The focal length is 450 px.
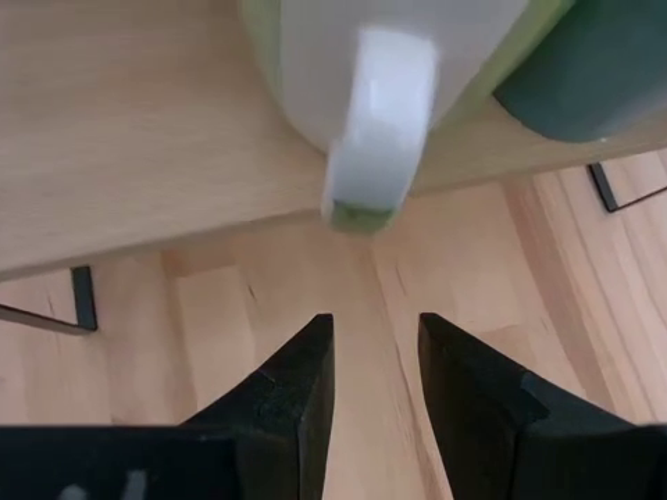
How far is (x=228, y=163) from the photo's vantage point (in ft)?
0.554

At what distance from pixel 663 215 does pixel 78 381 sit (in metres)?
0.437

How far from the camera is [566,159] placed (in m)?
0.189

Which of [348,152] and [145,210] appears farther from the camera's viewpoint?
[145,210]

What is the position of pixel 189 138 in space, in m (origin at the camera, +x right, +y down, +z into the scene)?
(-0.054, -0.042, 0.169)

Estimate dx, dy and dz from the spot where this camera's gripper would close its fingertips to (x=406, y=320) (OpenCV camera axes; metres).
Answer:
(0.038, 0.028, 0.197)

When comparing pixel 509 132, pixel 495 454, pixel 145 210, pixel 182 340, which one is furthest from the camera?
pixel 182 340

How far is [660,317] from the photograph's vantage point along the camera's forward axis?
328 millimetres

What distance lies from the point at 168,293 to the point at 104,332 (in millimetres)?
45

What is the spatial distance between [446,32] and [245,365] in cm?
24.5

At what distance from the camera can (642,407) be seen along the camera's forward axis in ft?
1.013

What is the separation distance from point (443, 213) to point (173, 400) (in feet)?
0.731

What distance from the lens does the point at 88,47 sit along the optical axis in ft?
0.570

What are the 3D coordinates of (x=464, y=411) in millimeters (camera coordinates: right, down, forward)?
(22, 28, 76)

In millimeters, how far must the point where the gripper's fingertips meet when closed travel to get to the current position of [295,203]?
74

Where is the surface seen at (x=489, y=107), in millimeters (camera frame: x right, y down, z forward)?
(66, -61, 191)

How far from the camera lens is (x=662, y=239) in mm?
344

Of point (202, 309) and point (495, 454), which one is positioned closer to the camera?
point (495, 454)

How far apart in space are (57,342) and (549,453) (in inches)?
11.90

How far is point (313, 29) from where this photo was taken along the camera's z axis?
0.093m

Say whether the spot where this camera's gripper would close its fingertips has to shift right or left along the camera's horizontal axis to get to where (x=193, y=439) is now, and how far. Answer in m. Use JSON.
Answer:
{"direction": "left", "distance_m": 0.022}

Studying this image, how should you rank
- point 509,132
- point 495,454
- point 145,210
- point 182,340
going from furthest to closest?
point 182,340 > point 509,132 > point 145,210 > point 495,454

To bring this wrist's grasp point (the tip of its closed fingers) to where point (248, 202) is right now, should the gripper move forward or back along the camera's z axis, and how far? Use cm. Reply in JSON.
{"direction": "forward", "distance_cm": 5.7}

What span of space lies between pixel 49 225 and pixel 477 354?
147 mm

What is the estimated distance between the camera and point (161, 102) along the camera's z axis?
0.563ft

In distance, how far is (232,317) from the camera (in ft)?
0.964

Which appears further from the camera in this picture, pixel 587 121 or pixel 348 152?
pixel 587 121
